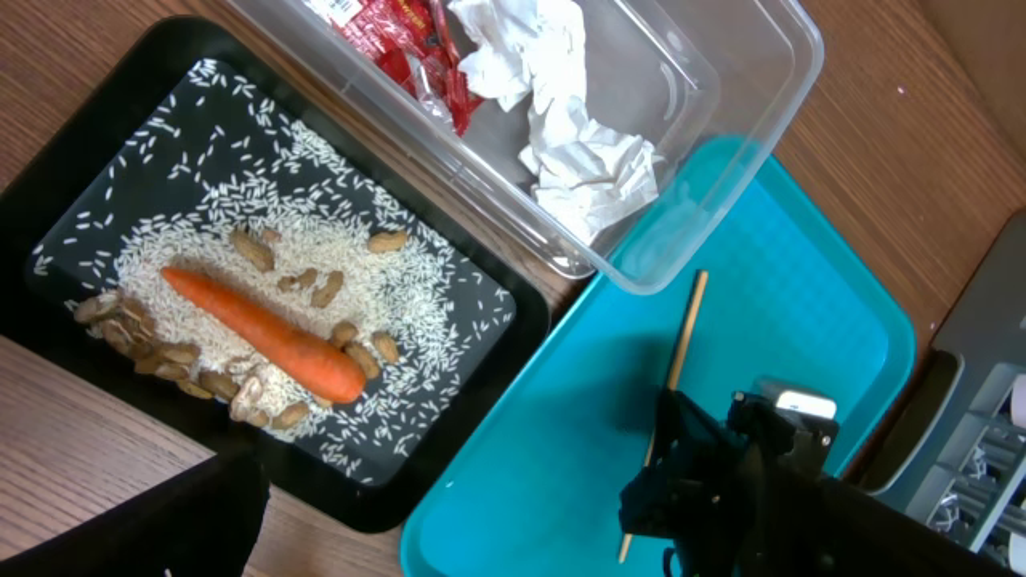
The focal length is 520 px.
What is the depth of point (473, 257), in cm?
35.5
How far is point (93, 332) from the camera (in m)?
0.289
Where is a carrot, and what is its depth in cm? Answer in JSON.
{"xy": [315, 363], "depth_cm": 30.7}
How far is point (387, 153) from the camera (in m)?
0.332
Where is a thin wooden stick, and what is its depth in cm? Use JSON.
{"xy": [702, 274], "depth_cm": 40.4}
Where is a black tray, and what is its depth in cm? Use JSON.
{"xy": [183, 40], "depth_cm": 28.2}
